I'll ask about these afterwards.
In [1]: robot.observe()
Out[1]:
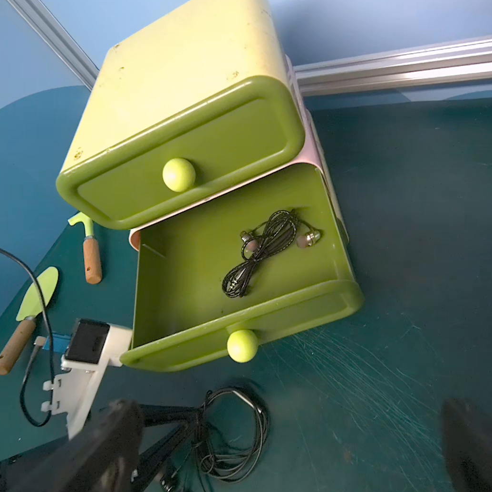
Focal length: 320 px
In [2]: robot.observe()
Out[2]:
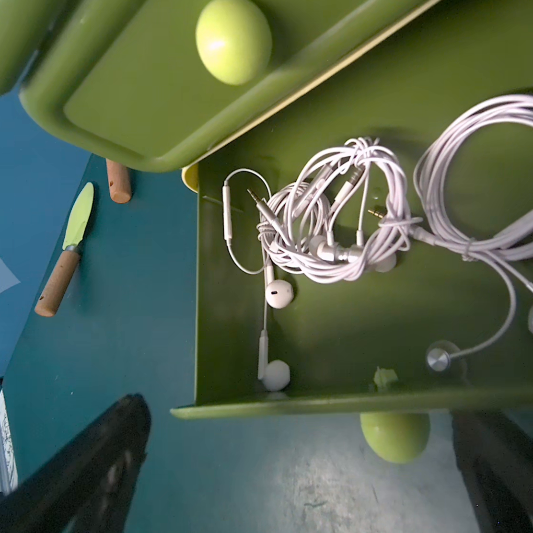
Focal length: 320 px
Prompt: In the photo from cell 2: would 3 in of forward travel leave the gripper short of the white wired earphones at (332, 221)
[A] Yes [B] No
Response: [A] Yes

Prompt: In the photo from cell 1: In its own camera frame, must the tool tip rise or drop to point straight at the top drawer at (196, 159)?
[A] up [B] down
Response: [A] up

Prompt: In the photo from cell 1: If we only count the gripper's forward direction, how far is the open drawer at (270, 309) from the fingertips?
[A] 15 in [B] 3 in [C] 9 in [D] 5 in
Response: [D] 5 in

